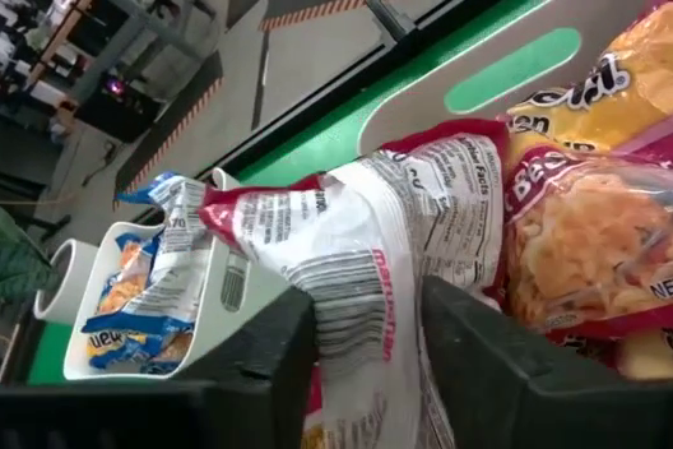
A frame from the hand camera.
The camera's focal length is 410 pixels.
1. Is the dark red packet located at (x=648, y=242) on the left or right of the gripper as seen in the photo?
right
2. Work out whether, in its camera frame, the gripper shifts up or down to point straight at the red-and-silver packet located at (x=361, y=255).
up
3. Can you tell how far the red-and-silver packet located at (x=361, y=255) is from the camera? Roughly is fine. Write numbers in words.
four inches
